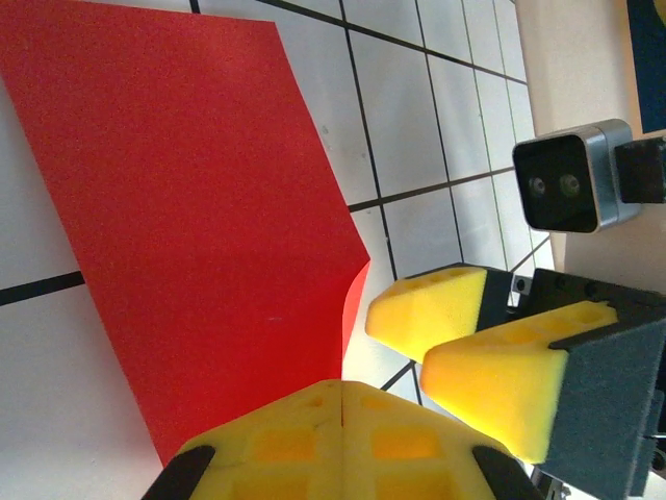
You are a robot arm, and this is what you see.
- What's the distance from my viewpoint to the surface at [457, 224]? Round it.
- 32 centimeters
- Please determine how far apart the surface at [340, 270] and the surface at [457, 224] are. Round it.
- 16 centimeters
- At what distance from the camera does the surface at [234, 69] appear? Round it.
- 16 centimeters
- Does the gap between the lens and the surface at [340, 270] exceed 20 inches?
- no
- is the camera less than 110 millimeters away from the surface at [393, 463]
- yes
